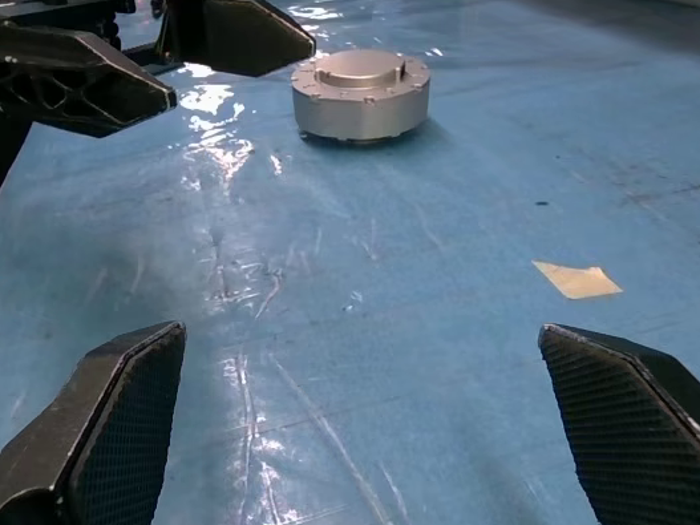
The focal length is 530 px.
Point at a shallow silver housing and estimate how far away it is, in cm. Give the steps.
Location: (353, 96)
Endpoints: (294, 95), (428, 95)
Span in the image = 428 - 294 = 134 px
Actual span ≈ 8.6 cm
Distance = focal length * actual span / span in the image = 530 * 8.6 / 134 = 34.0 cm
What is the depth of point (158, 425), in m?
0.085
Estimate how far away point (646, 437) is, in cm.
7.2
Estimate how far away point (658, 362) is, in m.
0.076
